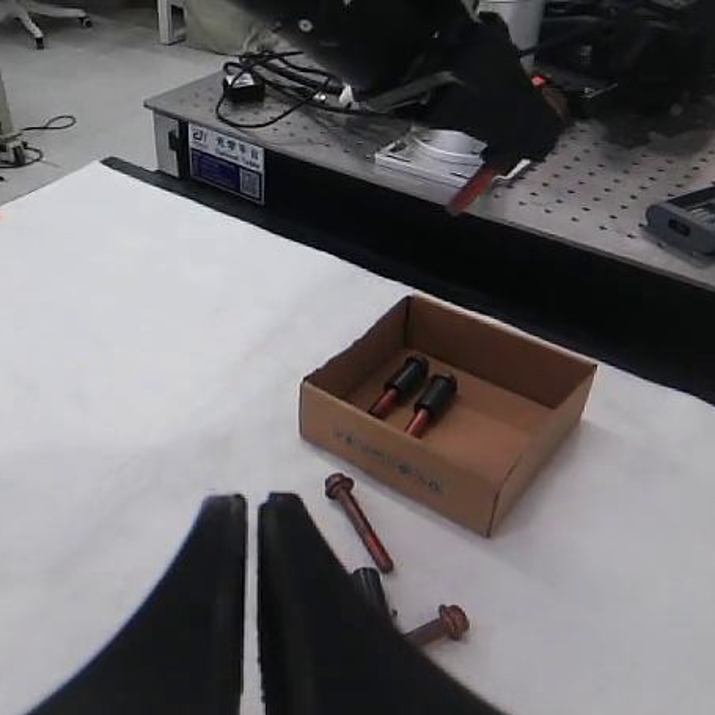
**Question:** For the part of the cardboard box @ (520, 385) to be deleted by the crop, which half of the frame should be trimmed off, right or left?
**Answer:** right

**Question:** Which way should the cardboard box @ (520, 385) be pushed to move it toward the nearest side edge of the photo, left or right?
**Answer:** right

